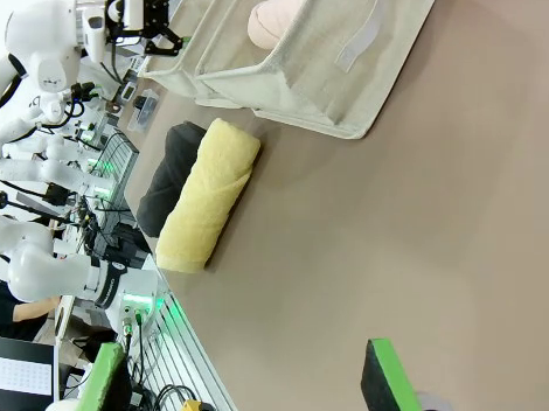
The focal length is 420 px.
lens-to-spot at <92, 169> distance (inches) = 103.7
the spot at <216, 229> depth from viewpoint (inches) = 22.8
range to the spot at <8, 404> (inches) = 38.3
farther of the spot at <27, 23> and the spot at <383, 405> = spot at <27, 23>
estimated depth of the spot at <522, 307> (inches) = 9.5
